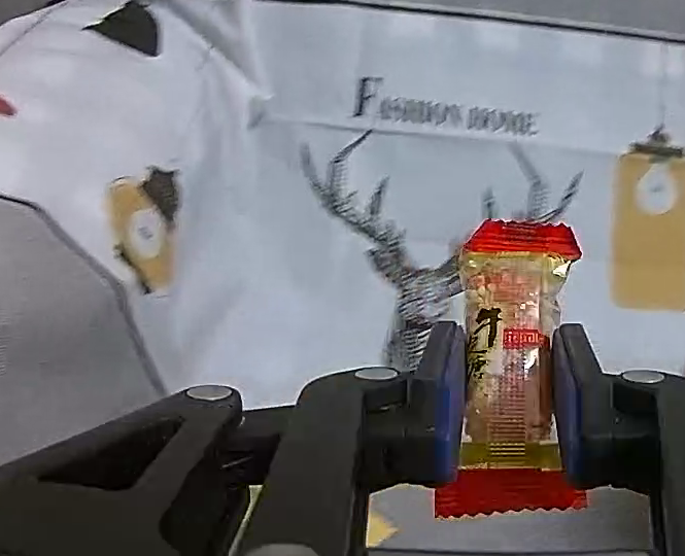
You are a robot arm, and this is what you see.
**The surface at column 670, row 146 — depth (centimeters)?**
50.7

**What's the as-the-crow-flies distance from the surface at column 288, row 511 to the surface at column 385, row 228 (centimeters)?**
45.6

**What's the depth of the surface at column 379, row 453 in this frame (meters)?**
0.104

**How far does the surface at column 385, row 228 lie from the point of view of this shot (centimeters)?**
52.5

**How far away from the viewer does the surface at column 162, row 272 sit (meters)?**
0.406

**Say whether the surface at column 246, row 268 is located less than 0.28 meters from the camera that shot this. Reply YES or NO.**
NO

